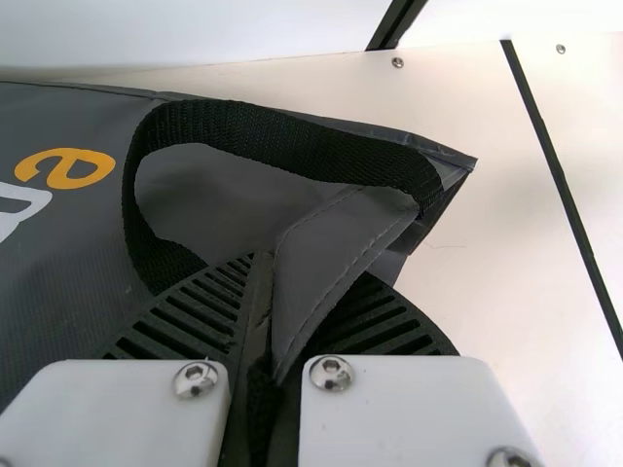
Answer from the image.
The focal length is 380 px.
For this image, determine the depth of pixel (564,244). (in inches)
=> It's about 17.3 in away.
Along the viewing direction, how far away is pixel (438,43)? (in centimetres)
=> I'd estimate 45.2 cm.
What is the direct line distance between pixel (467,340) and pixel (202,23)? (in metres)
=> My estimate is 0.390 m.
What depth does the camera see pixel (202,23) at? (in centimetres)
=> Depth: 32.8 cm.
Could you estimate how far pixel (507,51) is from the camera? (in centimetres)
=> Roughly 48.2 cm from the viewpoint.
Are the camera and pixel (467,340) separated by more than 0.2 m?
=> Yes.
